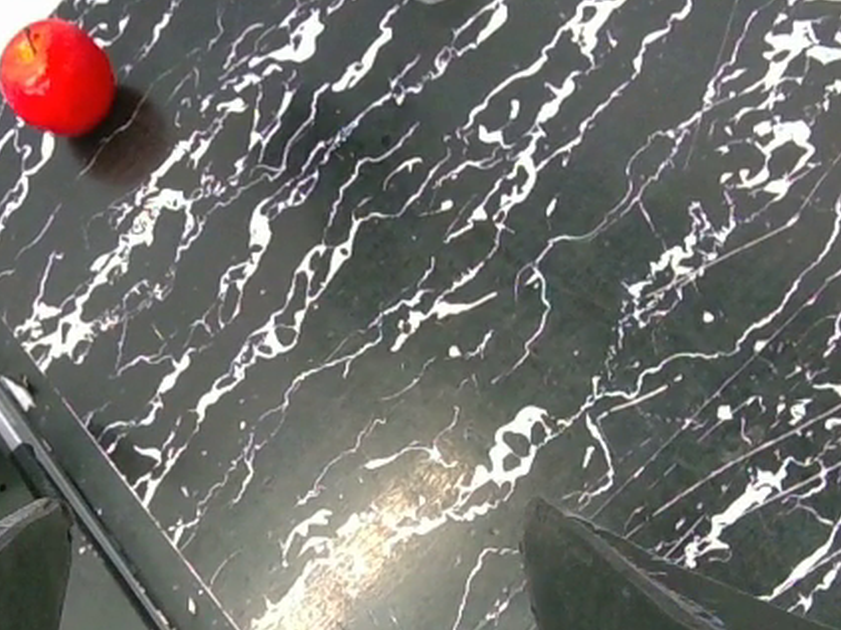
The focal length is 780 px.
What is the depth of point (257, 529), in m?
0.45
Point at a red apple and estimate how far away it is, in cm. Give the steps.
Pixel: (54, 72)
Endpoints: (17, 114), (96, 45)
Apparent size = √((96 − 17)² + (114 − 45)²) = 105 px
True size ≈ 7.4 cm
Distance from the camera = focal length × true size ÷ apparent size = 780 × 7.4 ÷ 105 = 55.0 cm
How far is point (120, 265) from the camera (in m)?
0.54
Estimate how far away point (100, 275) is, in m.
0.55
